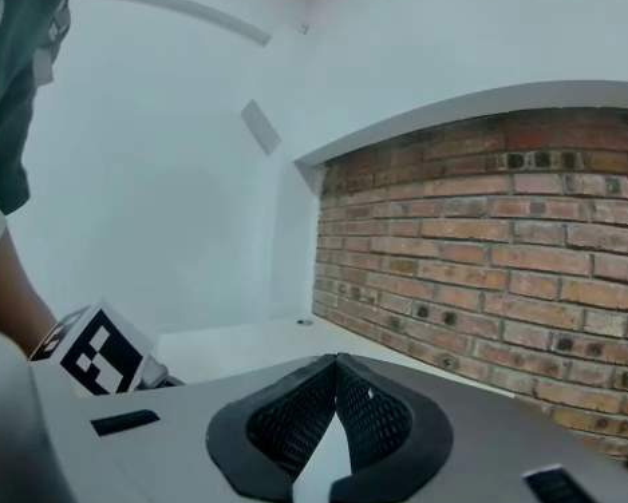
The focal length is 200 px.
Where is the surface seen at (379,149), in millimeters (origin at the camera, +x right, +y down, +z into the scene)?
(230, -371, 663)

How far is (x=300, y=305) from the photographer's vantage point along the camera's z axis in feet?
2.97

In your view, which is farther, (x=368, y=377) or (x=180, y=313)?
(x=180, y=313)

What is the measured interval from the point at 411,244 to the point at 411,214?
0.293ft

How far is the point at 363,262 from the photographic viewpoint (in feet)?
2.29

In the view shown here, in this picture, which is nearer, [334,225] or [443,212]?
[443,212]

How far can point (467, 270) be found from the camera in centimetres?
42.4

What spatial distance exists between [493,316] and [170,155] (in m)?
1.18

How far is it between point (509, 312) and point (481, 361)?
0.14 metres

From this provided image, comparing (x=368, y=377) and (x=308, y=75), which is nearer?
(x=368, y=377)

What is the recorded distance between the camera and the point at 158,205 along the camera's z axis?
2.255 ft

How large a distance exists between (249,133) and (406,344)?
3.499 ft

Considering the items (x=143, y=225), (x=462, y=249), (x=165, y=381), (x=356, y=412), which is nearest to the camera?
(x=356, y=412)

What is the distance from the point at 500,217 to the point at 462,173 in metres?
0.16

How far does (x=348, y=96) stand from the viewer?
1.908 ft

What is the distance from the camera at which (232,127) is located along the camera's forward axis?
0.82 metres

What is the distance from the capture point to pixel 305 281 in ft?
2.99

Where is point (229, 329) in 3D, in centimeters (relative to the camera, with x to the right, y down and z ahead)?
(-30.0, 27.3, 66.8)

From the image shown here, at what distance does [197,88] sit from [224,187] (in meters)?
0.48

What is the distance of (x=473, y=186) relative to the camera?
1.373ft

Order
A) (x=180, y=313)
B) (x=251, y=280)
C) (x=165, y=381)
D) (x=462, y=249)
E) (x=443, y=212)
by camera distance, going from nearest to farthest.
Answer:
1. (x=165, y=381)
2. (x=462, y=249)
3. (x=443, y=212)
4. (x=180, y=313)
5. (x=251, y=280)

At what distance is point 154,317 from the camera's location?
691 mm

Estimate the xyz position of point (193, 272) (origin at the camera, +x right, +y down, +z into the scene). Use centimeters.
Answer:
(-49.7, 8.3, 77.9)
